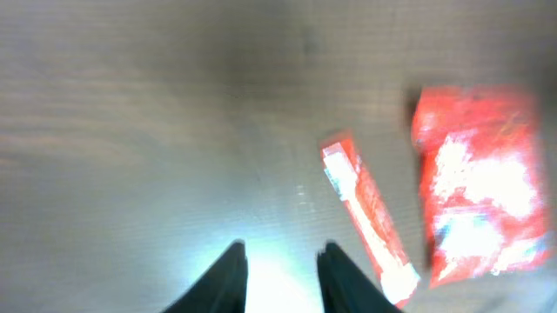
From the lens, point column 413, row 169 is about 10.2 inches away.
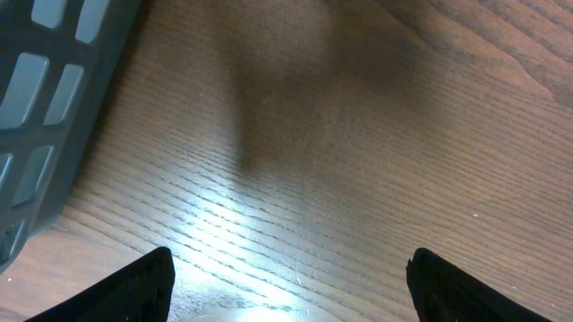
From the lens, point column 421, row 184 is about 7.1 inches away.
